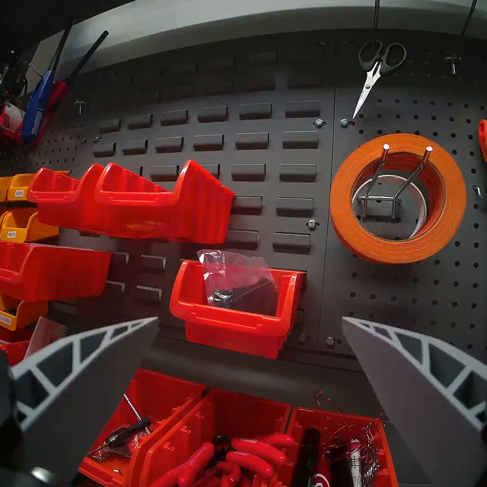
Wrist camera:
[request] Can you estimate how wide the orange tape roll actually is?
[reply] about 12 cm
[request] Give the depth of the orange tape roll relative to the camera.
[reply] about 21 cm
[request] Please identify which of the pegboard @ (x=276, y=83) and the scissors is nearest the camera.
[reply] the scissors
[request] In three-dimensional space, how far apart are the orange tape roll @ (x=442, y=178) and the pegboard @ (x=276, y=83)?
[reply] about 31 cm
